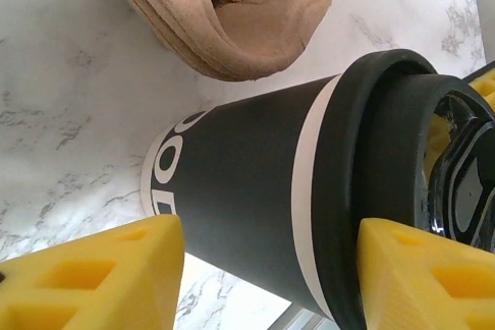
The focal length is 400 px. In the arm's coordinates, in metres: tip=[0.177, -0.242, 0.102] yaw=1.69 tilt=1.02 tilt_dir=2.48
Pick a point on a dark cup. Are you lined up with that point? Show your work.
Dark cup: pixel (239, 186)
Spot straight below the gripper: (95, 207)
Error right in the image ≈ 0.016 m
Error up in the image ≈ 0.010 m
Image right, in the arm's axes = (cos(yaw), sin(yaw)) = (cos(1.69), sin(1.69)) = (-0.119, 0.993)
Image up, in the arm's axes = (-sin(yaw), cos(yaw)) = (-0.993, -0.119)
Move = error right × image right + error up × image up = 0.016 × (-0.119, 0.993) + 0.010 × (-0.993, -0.119) = (-0.012, 0.015) m
Goal = tip + move = (0.177, -0.242) + (-0.012, 0.015) = (0.165, -0.227) m
Distance to move = √((-0.012)² + 0.015²) = 0.019 m
Lined up (within 0.02 m)? 0.019 < 0.02, so yes
